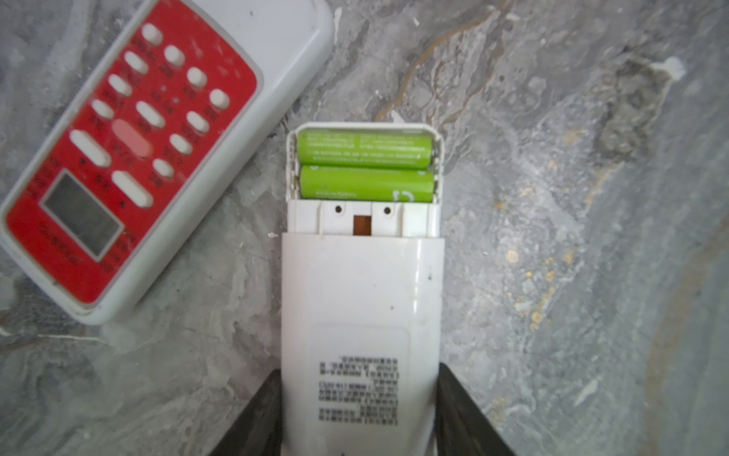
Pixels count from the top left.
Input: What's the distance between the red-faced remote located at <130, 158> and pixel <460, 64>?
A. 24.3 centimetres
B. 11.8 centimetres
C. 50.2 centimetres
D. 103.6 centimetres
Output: B. 11.8 centimetres
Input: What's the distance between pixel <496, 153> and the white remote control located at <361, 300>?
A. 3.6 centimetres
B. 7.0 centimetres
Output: B. 7.0 centimetres
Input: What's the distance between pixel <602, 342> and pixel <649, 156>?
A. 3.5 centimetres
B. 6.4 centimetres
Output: B. 6.4 centimetres
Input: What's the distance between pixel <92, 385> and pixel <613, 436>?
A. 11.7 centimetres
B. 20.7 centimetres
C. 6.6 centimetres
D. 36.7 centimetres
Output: B. 20.7 centimetres
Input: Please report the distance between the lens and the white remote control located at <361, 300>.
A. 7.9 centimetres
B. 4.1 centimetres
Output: A. 7.9 centimetres
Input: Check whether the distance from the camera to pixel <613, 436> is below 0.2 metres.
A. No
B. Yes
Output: B. Yes
